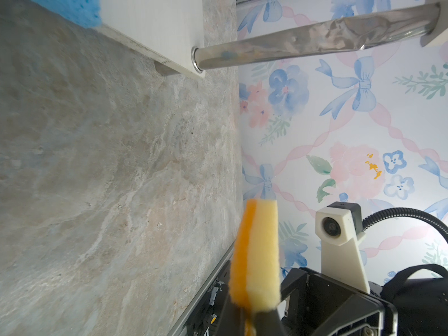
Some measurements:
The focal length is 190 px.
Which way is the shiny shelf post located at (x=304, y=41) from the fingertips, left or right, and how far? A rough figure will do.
right 3in
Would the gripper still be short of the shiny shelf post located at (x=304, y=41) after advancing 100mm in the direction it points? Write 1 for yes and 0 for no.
1
